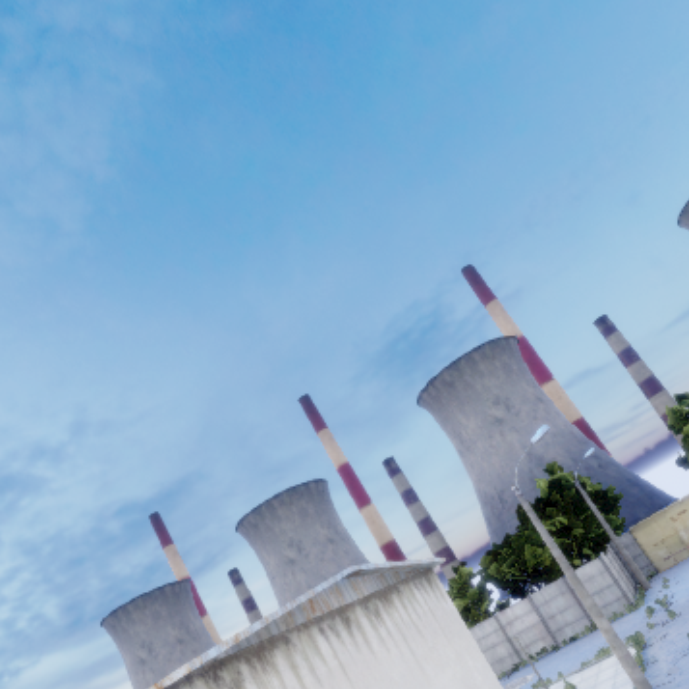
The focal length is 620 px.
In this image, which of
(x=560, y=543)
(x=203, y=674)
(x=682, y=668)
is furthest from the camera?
(x=560, y=543)

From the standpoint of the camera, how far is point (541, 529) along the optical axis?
22821 millimetres

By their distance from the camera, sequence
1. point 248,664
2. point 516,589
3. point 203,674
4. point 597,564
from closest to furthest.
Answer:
point 203,674, point 248,664, point 597,564, point 516,589

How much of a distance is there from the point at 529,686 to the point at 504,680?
231 inches

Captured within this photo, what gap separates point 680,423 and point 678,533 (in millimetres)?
18060

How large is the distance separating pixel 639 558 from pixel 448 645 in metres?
28.9

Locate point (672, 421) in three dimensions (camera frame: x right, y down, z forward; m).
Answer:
(31.52, 7.93, 57.66)

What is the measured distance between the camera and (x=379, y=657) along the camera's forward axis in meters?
18.2

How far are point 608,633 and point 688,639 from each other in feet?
19.5

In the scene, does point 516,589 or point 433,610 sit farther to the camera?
point 516,589

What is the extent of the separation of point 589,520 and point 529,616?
933 centimetres

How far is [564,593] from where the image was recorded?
3859 cm

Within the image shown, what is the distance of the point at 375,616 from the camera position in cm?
1966

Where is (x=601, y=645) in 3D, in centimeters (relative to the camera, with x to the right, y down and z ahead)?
(1435, 1695, 3145)

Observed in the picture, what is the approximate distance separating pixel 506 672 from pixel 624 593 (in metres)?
9.74

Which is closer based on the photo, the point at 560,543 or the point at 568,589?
the point at 568,589

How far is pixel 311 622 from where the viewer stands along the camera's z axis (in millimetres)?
16684

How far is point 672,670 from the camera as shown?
21020 millimetres

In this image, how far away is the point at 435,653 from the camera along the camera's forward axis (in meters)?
21.2

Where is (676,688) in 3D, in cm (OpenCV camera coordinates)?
(1159, 1204, 1927)

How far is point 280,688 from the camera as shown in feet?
45.7

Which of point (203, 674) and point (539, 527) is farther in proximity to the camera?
point (539, 527)

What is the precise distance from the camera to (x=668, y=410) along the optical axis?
58.2 metres
